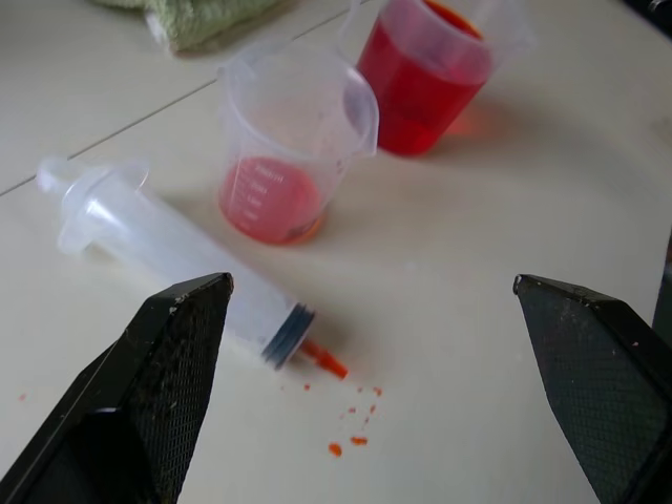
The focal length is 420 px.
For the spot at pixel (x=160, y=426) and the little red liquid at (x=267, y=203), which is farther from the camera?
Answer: the little red liquid at (x=267, y=203)
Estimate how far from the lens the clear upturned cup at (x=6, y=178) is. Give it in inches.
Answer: I don't see any clear upturned cup in this image.
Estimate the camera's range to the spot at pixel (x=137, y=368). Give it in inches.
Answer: approx. 2.4 inches
